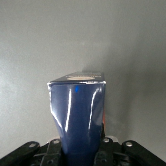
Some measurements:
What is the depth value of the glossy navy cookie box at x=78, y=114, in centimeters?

9.1 centimeters

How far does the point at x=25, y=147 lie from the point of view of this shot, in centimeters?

11.0 centimeters

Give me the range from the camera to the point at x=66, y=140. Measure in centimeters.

9.7 centimeters

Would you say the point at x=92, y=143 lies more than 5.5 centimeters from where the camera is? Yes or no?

yes

